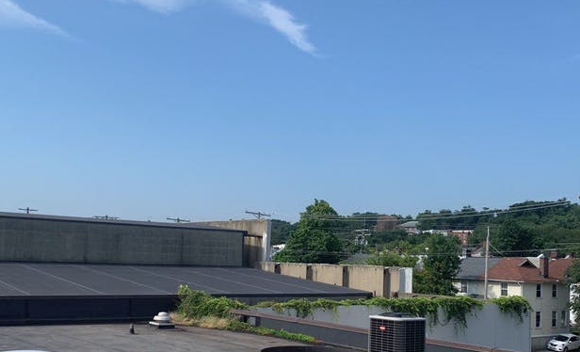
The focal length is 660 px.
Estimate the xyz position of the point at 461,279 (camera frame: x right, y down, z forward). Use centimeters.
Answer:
(1857, 1114, 6996)

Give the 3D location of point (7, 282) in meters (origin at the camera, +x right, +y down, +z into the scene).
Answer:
(-11.01, 4.19, 26.12)

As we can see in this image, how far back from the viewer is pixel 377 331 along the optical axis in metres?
13.4

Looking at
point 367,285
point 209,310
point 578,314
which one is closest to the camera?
point 209,310

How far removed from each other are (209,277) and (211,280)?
170cm

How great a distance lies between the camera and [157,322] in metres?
23.4

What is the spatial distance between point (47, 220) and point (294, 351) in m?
28.3

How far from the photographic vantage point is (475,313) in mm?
33233

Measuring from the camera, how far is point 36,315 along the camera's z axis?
79.0ft

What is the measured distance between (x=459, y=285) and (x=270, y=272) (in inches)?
1440

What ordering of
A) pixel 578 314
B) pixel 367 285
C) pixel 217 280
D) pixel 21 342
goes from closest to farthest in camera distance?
pixel 21 342 < pixel 217 280 < pixel 367 285 < pixel 578 314

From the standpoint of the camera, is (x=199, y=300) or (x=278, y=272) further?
(x=278, y=272)

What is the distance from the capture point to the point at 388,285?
38.3 m

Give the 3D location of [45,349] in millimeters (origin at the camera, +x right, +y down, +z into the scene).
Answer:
(-6252, 4464, 17005)

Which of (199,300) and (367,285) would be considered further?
(367,285)

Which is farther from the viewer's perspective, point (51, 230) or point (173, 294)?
point (51, 230)

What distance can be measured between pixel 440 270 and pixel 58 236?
44.2 meters

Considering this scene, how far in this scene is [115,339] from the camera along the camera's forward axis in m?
19.7

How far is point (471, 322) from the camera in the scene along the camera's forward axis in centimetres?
3303

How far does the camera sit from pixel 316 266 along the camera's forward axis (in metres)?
40.9

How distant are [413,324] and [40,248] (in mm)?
25528

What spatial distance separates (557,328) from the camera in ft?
220

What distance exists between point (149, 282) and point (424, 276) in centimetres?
4352
